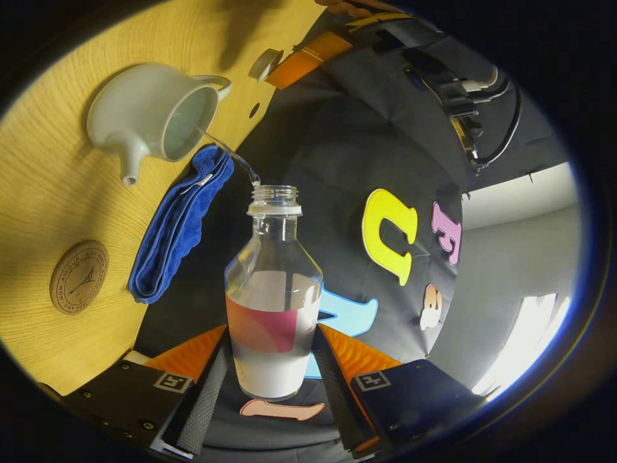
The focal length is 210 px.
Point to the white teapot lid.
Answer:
(263,63)

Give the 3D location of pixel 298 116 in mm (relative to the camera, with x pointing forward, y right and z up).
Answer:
(603, -15, 447)

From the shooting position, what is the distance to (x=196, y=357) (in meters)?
0.079

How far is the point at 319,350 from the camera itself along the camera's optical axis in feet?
0.368

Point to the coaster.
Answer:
[80,276]

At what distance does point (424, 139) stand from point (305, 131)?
0.508 metres

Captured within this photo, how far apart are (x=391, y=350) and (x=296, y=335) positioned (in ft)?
2.524

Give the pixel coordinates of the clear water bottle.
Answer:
(273,289)

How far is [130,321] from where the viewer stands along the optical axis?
0.701 feet

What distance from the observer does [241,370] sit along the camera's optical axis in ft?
0.358

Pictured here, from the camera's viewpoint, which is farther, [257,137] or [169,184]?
[257,137]

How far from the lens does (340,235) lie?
0.645 m

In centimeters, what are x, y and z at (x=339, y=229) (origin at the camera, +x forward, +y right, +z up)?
(65.0, 9.8, 0.6)

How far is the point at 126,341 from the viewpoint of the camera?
8.15 inches

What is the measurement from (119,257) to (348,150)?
711 mm

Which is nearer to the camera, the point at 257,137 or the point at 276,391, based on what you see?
the point at 276,391

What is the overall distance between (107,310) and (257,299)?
0.706 feet

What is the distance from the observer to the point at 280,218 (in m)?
0.105

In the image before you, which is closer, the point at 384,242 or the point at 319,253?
the point at 319,253

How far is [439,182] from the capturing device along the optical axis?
757 millimetres
